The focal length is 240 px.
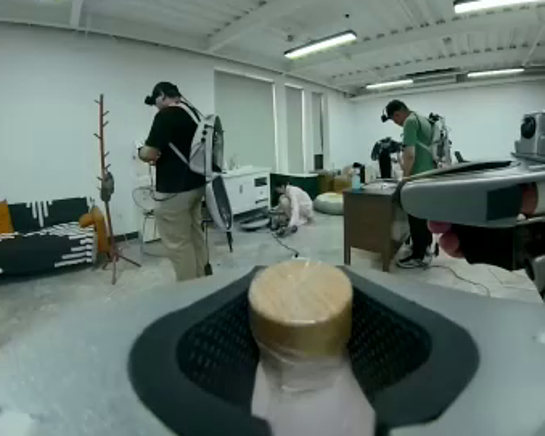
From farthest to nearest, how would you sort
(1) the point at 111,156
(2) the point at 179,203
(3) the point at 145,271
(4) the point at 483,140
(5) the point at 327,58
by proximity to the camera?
(4) the point at 483,140 > (5) the point at 327,58 > (1) the point at 111,156 > (3) the point at 145,271 > (2) the point at 179,203

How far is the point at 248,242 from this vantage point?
3.06 meters

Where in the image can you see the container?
(314, 420)

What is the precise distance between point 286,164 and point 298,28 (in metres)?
2.83

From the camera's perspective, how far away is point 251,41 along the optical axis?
304.5 cm

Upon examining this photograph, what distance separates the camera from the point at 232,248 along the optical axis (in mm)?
2851

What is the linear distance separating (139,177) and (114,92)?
1122 millimetres

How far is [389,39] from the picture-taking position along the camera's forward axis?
270.4 cm

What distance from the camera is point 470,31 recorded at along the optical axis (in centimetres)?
195.5

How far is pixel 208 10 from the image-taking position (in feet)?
6.96

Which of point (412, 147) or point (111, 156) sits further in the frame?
point (111, 156)

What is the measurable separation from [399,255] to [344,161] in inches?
162.40

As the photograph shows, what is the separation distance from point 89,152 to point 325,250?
298.4cm

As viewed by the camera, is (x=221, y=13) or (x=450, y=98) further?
(x=450, y=98)

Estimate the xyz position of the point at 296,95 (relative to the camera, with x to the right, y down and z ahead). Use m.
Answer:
(0.519, -2.713, 4.918)

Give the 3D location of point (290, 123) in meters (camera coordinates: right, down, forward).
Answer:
(0.370, -2.039, 4.947)

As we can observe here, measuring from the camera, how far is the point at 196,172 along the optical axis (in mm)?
1611

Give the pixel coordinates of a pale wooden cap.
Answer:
(301, 311)

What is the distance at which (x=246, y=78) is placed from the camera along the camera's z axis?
153.95 inches
